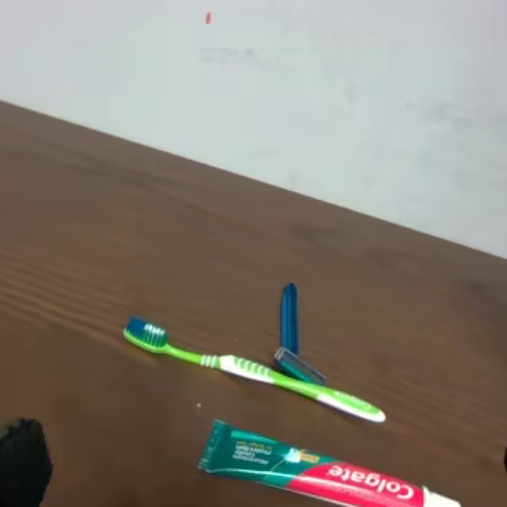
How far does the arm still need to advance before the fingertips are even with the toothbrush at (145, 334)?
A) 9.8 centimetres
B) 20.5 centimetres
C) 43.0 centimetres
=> B)
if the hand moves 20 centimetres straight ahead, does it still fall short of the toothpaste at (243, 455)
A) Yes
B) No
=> B)
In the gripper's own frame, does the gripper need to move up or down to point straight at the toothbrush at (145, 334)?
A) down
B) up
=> A)
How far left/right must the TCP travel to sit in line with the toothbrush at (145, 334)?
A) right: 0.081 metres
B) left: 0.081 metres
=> B)
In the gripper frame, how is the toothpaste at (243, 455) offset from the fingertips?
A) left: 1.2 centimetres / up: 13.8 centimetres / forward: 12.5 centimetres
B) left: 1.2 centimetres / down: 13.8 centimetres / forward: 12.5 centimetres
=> B)
